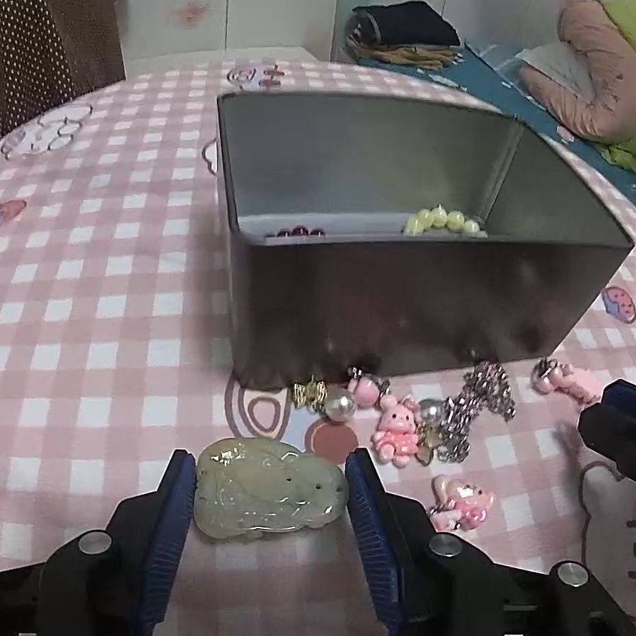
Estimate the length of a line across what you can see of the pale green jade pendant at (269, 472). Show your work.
Real span ≈ 2.8 cm
Edges: (269, 439), (269, 534)
Apparent span = 534 - 439 = 95 px
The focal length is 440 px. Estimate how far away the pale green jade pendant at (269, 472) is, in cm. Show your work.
Distance = focal length × real span / apparent span = 440 × 2.8 / 95 = 13.0 cm
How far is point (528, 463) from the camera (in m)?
0.14
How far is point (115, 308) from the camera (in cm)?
17.4
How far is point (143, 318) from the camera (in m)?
0.17
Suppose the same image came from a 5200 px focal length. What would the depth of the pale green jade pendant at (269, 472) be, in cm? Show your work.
Distance = focal length × real span / apparent span = 5200 × 2.8 / 95 = 153.3 cm
